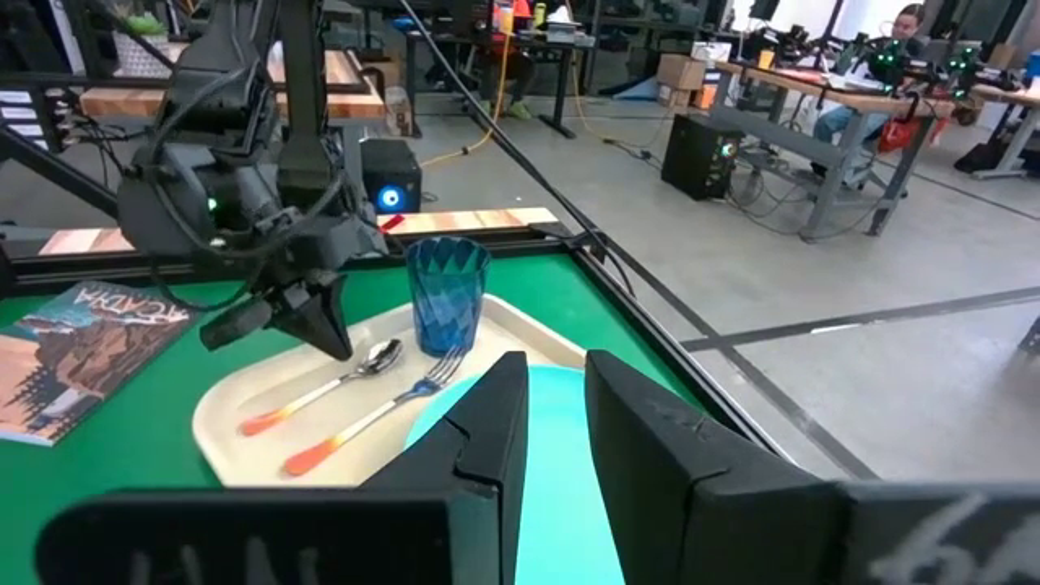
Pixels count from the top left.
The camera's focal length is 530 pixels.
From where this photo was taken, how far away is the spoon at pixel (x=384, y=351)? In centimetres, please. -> The spoon at pixel (x=384, y=351) sits about 57.3 cm away.
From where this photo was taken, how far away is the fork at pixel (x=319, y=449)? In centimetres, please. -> The fork at pixel (x=319, y=449) sits about 46.4 cm away.
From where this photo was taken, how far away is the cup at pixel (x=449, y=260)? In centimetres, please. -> The cup at pixel (x=449, y=260) sits about 59.1 cm away.
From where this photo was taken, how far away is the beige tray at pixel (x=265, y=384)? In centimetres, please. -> The beige tray at pixel (x=265, y=384) sits about 52.1 cm away.
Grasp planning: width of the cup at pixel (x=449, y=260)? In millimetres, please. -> Somewhere near 72 mm.
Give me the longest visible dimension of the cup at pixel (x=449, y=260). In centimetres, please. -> I make the cup at pixel (x=449, y=260) about 12.1 cm.
